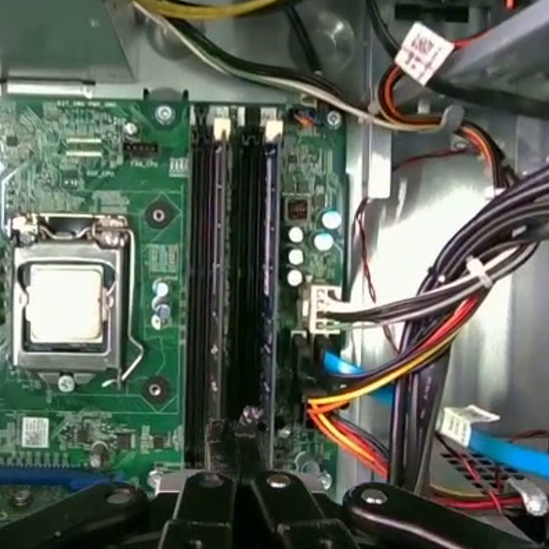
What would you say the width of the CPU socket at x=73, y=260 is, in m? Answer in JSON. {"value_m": 0.049}
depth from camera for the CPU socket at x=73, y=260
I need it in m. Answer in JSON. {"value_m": 0.231}
